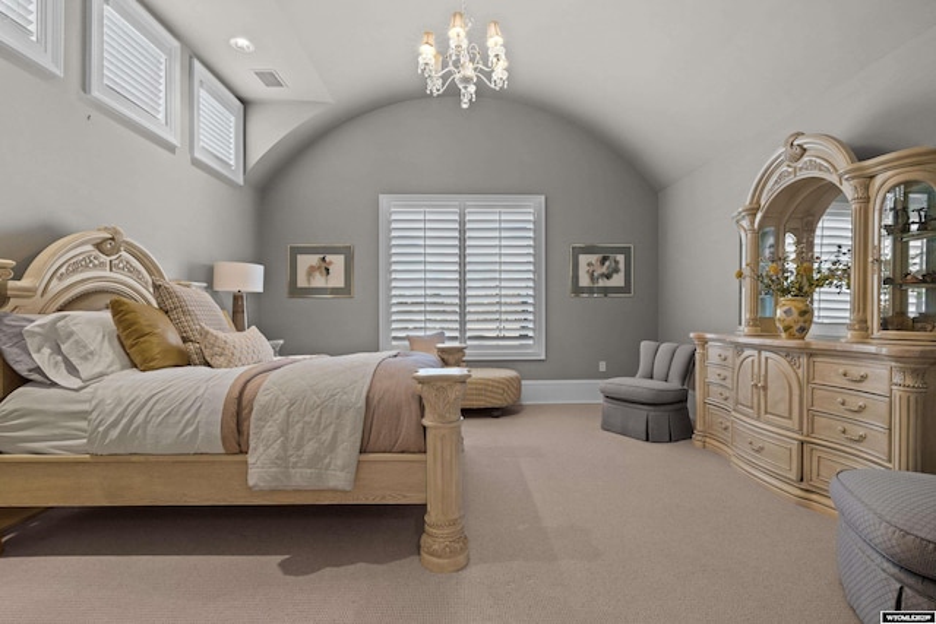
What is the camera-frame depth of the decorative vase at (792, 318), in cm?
282.4
